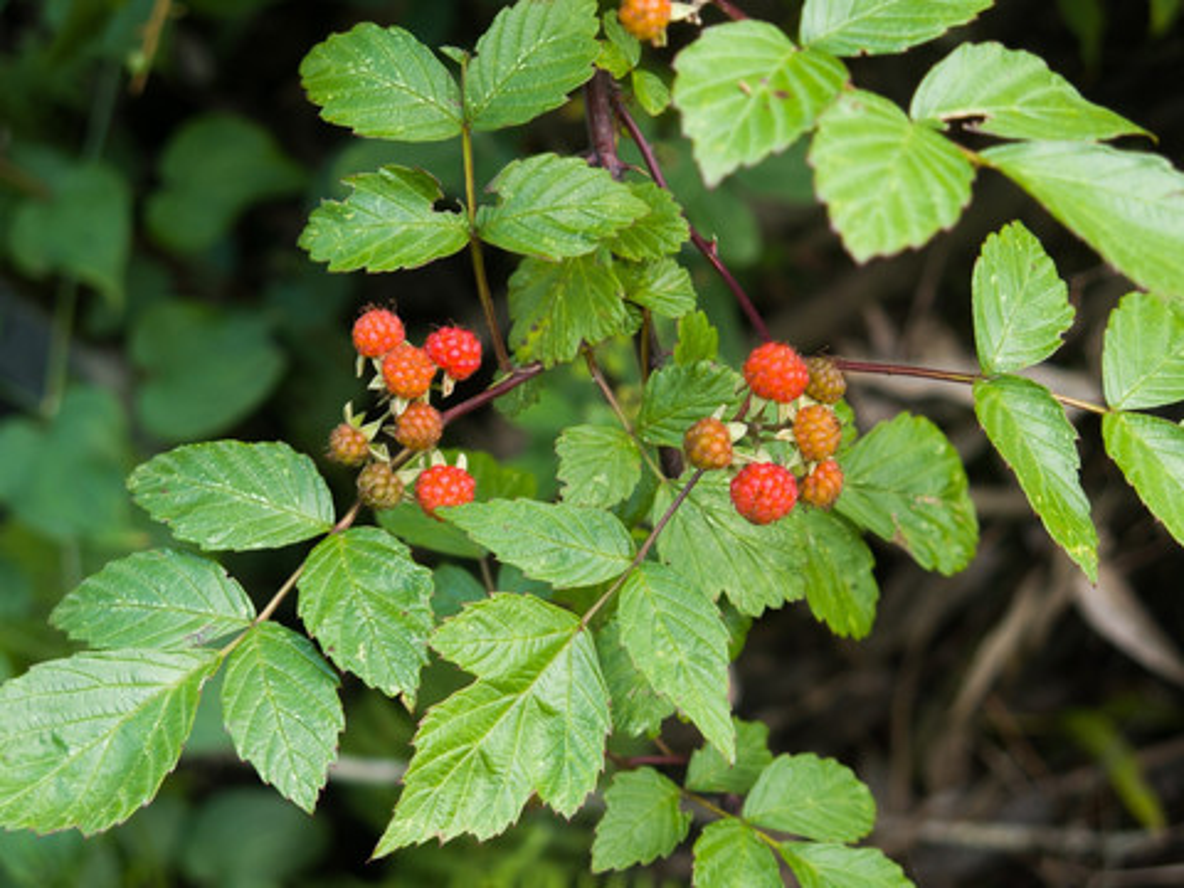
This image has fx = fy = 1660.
Measured along its longest side, the cluster of red berries @ [405, 413] is about 1.6 inches.
The cluster of red berries @ [405, 413] lies at roughly 14.0 inches from the camera.
A grasp on the red raspberry @ [763, 492] requires a jaw opening of about 0.5 inches.
Side to side, the width of the green leaf @ [506, 723] is about 1.7 inches.
The thorny stem @ [948, 378] appears at a camera distance of 13.7 inches.
